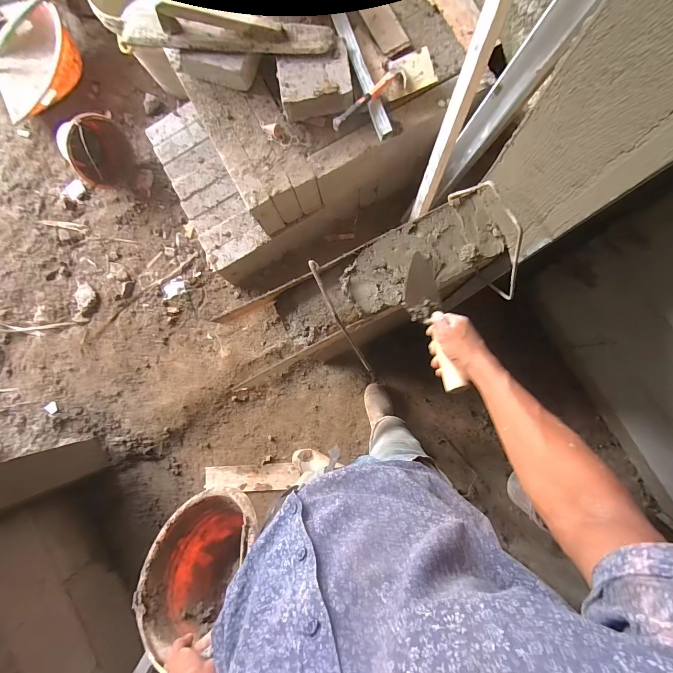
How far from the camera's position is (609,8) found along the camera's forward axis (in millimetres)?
343

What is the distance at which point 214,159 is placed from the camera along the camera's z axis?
126.5 cm

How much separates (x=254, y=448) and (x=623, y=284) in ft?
4.374

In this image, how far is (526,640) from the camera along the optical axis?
165 mm

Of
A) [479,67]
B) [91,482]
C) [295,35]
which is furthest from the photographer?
[91,482]

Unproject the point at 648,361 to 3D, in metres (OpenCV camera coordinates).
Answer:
(0.899, 0.075, 0.949)

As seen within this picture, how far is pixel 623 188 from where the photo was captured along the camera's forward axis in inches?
16.08

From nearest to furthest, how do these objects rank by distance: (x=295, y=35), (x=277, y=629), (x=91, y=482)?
(x=277, y=629) < (x=295, y=35) < (x=91, y=482)

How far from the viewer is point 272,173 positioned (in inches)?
40.91

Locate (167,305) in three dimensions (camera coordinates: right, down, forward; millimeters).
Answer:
(-693, -119, 1410)

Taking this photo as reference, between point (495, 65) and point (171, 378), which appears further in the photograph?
point (171, 378)

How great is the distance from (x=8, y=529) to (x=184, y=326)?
2.691 ft

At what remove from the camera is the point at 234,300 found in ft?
4.634

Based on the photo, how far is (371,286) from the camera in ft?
2.244

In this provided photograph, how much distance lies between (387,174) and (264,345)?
0.785 metres

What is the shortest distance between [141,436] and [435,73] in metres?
1.592

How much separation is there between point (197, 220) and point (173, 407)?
722mm

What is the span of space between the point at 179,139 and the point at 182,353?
2.610 ft

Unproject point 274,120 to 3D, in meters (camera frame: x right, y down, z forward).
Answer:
(-0.185, -0.640, 1.051)

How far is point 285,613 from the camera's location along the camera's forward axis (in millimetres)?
253

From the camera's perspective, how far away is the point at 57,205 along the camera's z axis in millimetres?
1489

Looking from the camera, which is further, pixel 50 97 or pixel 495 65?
pixel 50 97

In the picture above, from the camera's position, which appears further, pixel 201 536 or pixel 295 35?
pixel 295 35
